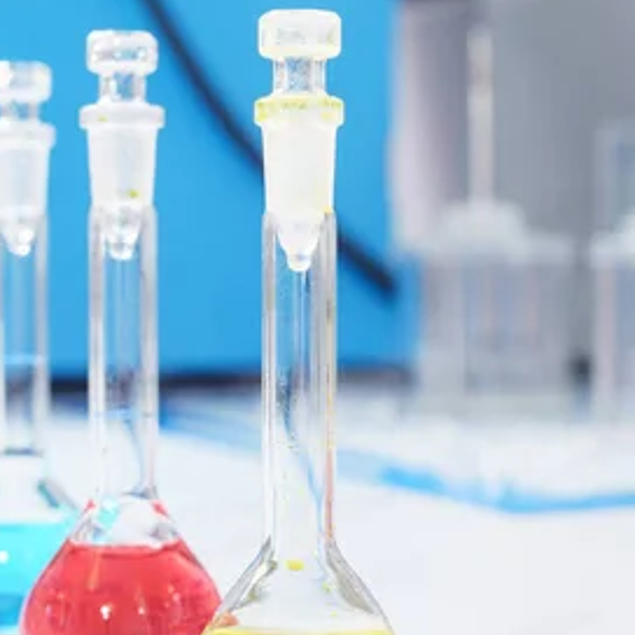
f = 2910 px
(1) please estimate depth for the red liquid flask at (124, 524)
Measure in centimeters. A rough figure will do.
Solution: 62 centimeters
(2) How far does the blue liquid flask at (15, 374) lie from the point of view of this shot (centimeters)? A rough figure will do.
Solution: 68 centimeters
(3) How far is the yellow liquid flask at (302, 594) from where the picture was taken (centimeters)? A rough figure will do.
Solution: 56 centimeters
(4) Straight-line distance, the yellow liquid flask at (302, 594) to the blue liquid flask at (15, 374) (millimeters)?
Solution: 137 millimeters
